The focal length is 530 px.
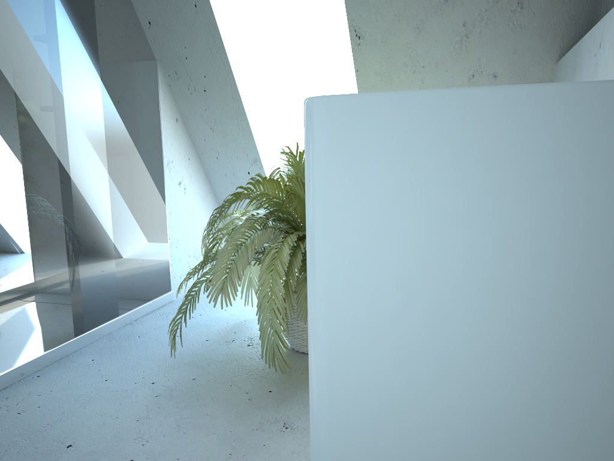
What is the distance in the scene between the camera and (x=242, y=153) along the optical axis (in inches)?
129

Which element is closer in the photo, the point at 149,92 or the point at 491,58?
the point at 491,58

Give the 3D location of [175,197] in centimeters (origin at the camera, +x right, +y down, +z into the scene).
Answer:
(-77, -20, 313)

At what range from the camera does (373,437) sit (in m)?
0.19

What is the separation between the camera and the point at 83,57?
2.37m

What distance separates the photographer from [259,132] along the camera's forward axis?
10.6ft

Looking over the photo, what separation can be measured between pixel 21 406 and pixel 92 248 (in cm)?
80

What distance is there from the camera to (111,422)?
174 centimetres

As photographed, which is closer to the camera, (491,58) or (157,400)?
(157,400)

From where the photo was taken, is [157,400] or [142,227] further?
[142,227]

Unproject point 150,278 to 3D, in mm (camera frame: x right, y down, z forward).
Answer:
(-855, 261, 2911)

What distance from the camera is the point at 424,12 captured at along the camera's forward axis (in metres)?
2.40

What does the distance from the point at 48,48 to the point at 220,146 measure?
1.23 m

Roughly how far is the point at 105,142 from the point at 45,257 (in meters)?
0.64

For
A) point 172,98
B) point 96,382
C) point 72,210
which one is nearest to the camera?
point 96,382

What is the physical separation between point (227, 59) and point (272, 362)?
5.49ft

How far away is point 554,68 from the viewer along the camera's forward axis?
2450 mm

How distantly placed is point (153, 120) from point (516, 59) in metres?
1.87

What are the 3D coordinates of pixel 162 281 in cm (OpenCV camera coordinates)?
(-82, 29, 302)

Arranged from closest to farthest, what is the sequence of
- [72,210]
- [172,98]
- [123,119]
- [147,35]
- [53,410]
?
[53,410] → [72,210] → [123,119] → [147,35] → [172,98]

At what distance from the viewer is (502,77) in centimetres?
254

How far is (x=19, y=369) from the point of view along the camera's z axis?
81.5 inches

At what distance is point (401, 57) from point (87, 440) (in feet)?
6.87
